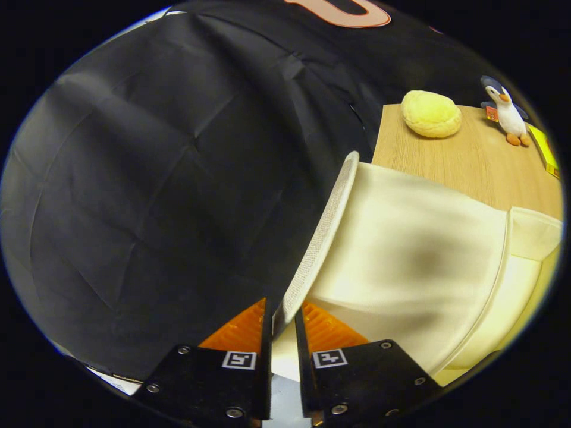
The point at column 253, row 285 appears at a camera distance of 76.1 cm.
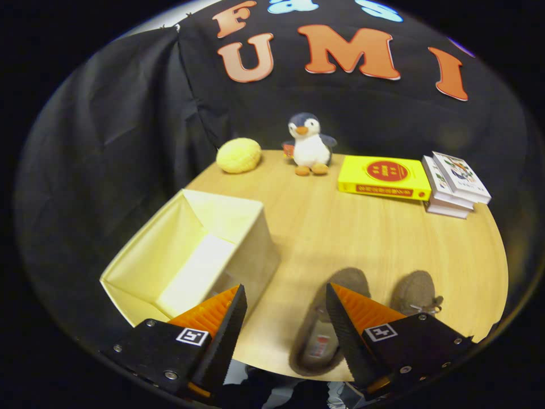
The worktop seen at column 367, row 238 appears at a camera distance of 37.1 cm.
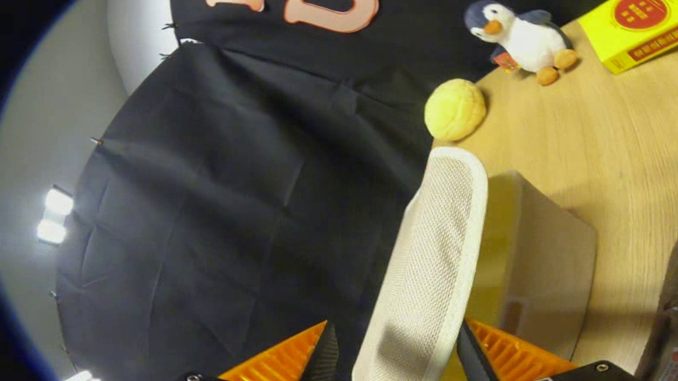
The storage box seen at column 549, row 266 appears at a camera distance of 17.2 cm.
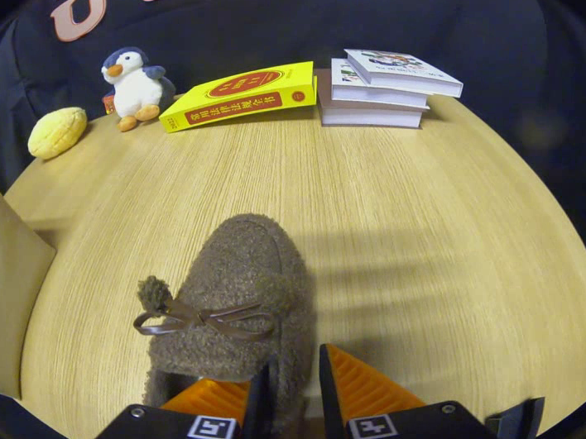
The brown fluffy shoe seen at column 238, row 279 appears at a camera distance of 14.7 cm.
